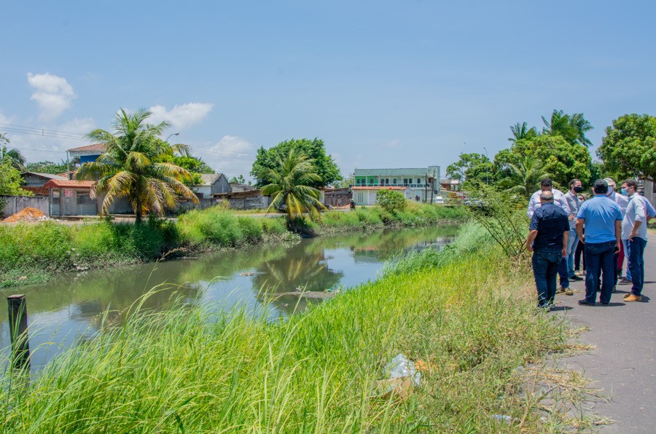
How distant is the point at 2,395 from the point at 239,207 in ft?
147

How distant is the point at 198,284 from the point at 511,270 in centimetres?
1103

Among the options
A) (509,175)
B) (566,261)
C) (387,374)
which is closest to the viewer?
(387,374)

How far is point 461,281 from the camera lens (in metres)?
8.23

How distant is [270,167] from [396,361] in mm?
52001

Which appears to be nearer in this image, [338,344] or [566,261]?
[338,344]

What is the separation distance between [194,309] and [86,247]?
53.6 feet

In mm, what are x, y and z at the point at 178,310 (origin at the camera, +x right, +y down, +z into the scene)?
(-1680, 1055, 5410)

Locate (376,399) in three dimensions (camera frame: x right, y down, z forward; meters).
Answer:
(0.37, 1.40, 3.68)

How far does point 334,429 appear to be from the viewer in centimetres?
305

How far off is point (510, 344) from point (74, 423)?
3.78 m

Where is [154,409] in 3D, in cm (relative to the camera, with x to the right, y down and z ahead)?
(-110, 123, 306)

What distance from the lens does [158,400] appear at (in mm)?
3143

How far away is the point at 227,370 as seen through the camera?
3895mm

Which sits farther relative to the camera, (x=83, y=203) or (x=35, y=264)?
(x=83, y=203)

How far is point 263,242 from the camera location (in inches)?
1201

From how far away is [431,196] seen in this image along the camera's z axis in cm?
7538

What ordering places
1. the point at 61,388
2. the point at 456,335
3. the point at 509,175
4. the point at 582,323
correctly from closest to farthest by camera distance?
the point at 61,388
the point at 456,335
the point at 582,323
the point at 509,175

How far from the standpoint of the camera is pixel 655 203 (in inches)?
1275

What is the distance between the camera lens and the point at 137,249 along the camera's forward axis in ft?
69.4

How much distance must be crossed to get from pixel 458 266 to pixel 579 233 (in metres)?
3.58

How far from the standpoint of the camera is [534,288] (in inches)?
311

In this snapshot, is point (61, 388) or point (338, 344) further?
point (338, 344)
